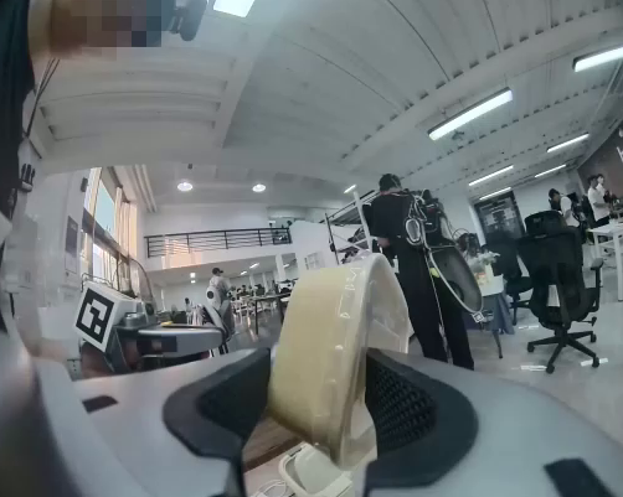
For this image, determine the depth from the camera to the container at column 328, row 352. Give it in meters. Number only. 0.076
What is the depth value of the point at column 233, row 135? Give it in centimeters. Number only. 187.8
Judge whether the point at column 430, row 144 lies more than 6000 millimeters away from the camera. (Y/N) N
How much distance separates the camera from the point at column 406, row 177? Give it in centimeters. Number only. 374.3
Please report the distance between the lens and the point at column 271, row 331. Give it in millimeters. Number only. 3349
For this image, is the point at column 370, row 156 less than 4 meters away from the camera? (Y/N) Y
